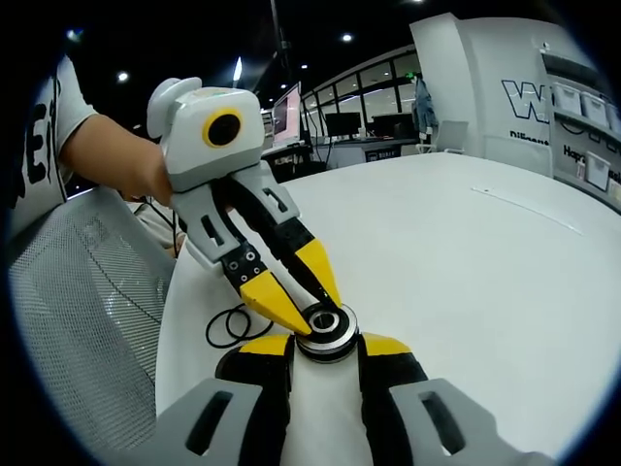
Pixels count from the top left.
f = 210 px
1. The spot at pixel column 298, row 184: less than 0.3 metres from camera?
no
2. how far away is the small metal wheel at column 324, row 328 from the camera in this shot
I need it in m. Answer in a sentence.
It's about 0.124 metres away.
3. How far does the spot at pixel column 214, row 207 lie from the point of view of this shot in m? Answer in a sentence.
I'd say 0.128 metres.
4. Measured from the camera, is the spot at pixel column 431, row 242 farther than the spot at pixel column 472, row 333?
yes
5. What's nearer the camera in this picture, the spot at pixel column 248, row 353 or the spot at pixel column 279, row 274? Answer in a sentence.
The spot at pixel column 248, row 353 is closer.
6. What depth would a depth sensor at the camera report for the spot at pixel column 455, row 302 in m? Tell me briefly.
About 0.136 metres from the camera.
